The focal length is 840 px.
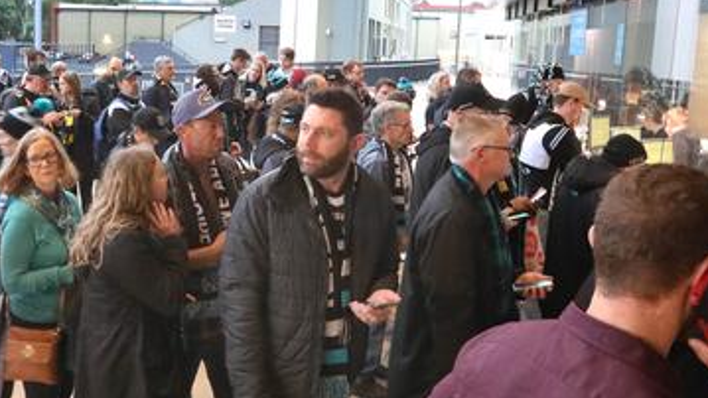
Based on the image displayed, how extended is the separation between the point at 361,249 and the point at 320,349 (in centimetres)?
44

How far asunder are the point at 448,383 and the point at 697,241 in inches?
21.4

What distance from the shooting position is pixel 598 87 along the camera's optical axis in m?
11.1

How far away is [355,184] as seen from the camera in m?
3.18

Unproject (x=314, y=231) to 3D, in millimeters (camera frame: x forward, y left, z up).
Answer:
(2907, 138, -115)

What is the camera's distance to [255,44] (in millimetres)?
37967

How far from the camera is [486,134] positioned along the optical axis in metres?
3.48

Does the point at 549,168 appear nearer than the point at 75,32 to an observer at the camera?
Yes

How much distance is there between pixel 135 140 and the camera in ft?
18.7

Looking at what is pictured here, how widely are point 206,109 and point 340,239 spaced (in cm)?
117

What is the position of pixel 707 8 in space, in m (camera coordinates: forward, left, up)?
(7.01, -2.88, 1.54)

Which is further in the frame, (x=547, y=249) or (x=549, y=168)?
(x=549, y=168)

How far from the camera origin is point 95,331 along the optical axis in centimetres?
315

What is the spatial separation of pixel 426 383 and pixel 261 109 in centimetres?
808

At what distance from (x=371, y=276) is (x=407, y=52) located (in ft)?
216

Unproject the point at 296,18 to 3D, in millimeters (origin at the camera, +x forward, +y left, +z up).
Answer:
(25685, 1738, 5430)

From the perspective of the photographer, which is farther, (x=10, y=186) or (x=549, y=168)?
(x=549, y=168)

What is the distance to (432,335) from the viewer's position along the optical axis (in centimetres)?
331

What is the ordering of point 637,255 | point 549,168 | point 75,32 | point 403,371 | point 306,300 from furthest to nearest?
point 75,32 > point 549,168 > point 403,371 > point 306,300 > point 637,255

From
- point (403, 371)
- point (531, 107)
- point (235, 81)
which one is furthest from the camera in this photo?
point (235, 81)

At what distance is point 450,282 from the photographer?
3240 mm

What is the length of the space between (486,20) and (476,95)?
3453 cm

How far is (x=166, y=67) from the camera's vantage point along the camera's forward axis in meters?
11.0
